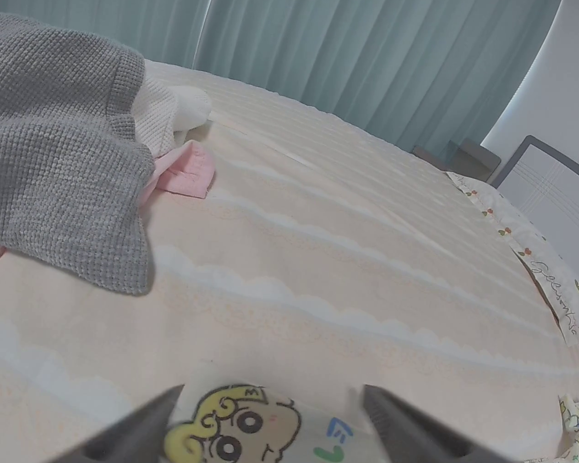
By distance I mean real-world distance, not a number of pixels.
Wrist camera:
the point at 400,367 distance from the point at 129,142 = 221mm
measured depth of the point at 89,233 = 88mm
Euclidean distance the point at 225,231 to the point at 464,179 = 982mm
closer one (the point at 464,179, the point at 390,164) = the point at 390,164
how much farther the point at 225,231 is than the point at 400,367 = 35mm
